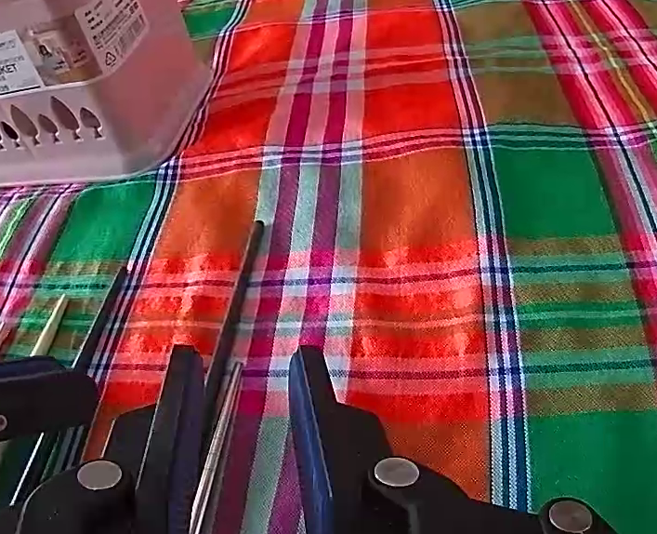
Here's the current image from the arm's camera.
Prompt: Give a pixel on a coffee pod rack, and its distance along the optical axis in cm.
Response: Not in frame.

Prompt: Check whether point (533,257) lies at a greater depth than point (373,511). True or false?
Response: True.

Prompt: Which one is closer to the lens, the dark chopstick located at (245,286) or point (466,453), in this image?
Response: Point (466,453).

